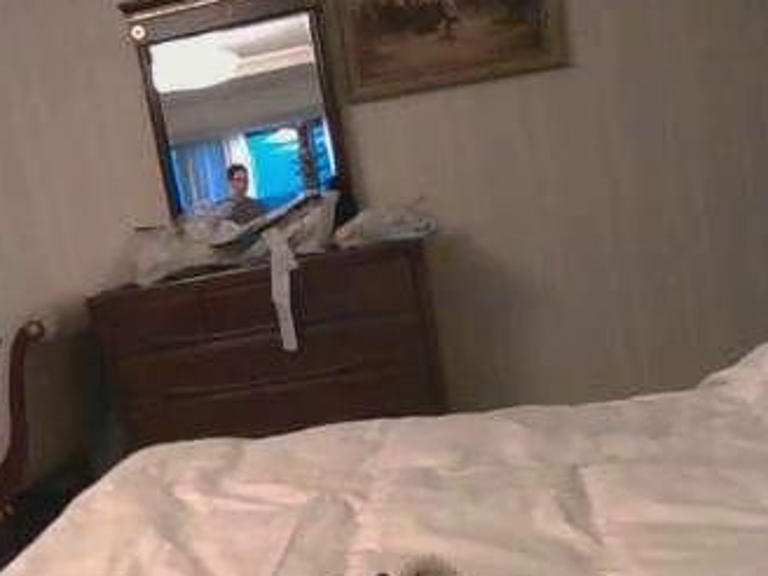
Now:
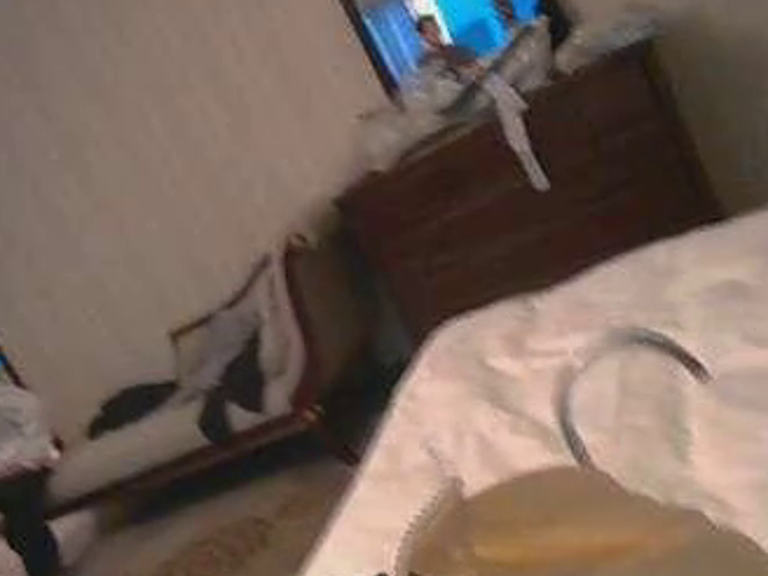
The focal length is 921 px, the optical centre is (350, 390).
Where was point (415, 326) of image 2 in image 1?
[132, 445]
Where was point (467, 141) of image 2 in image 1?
[233, 282]
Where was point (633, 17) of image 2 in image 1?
[412, 217]
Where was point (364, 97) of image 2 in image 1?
[147, 211]
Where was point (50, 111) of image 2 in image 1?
out of view
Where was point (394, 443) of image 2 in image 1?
[48, 552]
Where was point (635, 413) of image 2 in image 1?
[294, 572]
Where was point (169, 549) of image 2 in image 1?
out of view
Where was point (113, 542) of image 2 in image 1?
out of view
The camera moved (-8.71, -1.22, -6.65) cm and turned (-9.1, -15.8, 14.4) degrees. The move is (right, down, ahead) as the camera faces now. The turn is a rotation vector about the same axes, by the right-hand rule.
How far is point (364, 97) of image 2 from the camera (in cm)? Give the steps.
In image 1: (147, 211)
Lens distortion: small
Corrected for the turn = (147, 211) rotated by (9.1, 15.8, -14.4) degrees = (342, 87)
Shift in x = 342 - 364 = -22 px
Pixels from centre = 342 - 350 = -8 px
Depth = (focal length * move right - pixels from centre * move ahead) / shift = (921 * (-8.71) - (-8) * (-6.65)) / (-22) = (-8021.91 - 53.2) / (-22) = -8075.11 / (-22) = 367.1 cm
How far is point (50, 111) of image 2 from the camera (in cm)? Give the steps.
In image 1: out of view, so can't triangulate
Depth by eye: about 404.2 cm
